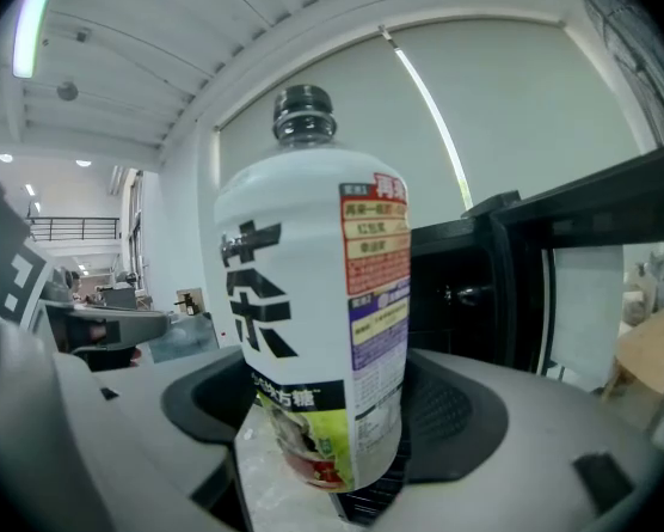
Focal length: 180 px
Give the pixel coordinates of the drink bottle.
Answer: (318, 317)
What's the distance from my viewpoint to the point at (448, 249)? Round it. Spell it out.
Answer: twenty centimetres
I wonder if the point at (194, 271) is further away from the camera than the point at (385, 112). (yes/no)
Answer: yes
